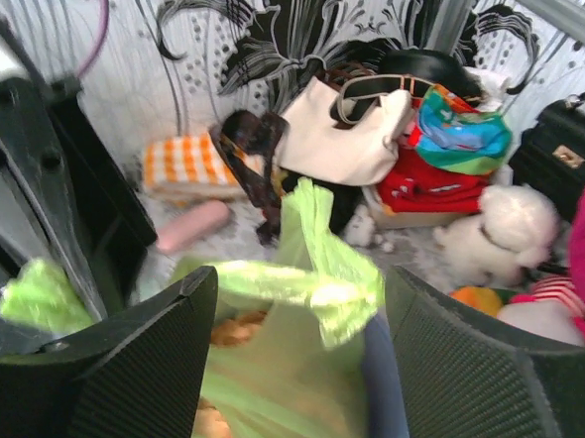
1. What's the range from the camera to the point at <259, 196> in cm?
~79.1 cm
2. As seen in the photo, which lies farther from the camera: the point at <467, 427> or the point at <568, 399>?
the point at <467, 427>
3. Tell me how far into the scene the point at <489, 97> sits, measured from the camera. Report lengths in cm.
~77.6 cm
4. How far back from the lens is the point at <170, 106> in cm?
~81.8 cm
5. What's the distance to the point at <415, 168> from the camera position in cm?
~74.5 cm
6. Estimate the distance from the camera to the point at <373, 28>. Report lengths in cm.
~82.7 cm
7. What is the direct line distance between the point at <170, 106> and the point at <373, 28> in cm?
~46.5 cm
